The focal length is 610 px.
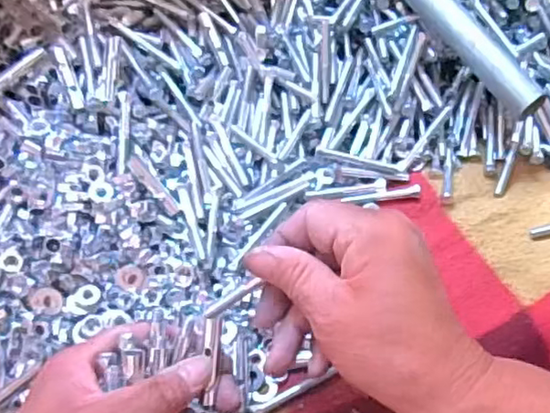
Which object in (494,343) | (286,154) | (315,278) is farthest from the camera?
(286,154)

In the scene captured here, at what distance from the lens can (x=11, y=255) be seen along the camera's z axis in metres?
0.424

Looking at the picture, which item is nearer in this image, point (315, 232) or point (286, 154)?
point (315, 232)

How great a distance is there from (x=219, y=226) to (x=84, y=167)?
93mm

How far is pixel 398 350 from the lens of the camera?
25.2 centimetres

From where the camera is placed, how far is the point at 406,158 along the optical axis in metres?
0.446

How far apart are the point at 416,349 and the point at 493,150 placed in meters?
0.240

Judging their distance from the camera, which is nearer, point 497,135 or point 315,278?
point 315,278

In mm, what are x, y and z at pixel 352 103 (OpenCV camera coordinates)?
(59, -75, 459)

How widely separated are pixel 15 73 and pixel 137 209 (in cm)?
13.5

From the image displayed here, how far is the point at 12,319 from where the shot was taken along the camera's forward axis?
0.409 m

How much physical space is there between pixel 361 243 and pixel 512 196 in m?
0.204

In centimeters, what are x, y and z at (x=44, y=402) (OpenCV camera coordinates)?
(-9.9, 8.8, 28.7)

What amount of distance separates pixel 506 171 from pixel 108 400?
0.304m

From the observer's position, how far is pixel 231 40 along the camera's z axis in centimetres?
49.0

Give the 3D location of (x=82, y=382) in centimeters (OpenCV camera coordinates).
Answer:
(-8.6, 8.2, 29.8)

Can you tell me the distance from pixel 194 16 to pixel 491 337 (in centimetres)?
32.0

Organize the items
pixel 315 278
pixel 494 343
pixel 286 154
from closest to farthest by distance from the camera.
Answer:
pixel 315 278 < pixel 494 343 < pixel 286 154

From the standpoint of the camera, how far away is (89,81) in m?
0.445

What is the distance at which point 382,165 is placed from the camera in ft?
1.442

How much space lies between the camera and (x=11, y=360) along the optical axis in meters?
0.402

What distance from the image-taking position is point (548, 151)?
0.429m
